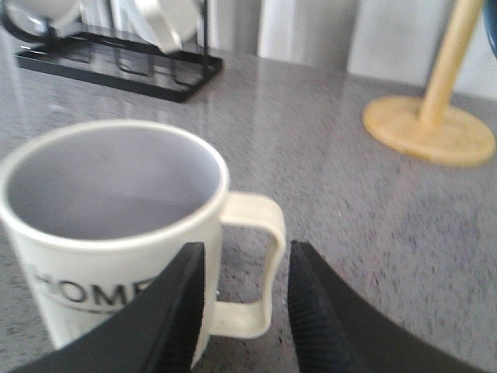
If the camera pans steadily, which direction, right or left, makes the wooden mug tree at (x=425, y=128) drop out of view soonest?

left

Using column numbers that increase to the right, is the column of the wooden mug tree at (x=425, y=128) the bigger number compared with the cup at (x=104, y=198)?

yes

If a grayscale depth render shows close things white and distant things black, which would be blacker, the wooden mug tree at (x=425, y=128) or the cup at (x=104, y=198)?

the wooden mug tree

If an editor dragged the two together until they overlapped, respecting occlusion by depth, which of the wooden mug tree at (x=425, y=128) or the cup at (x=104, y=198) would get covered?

the wooden mug tree

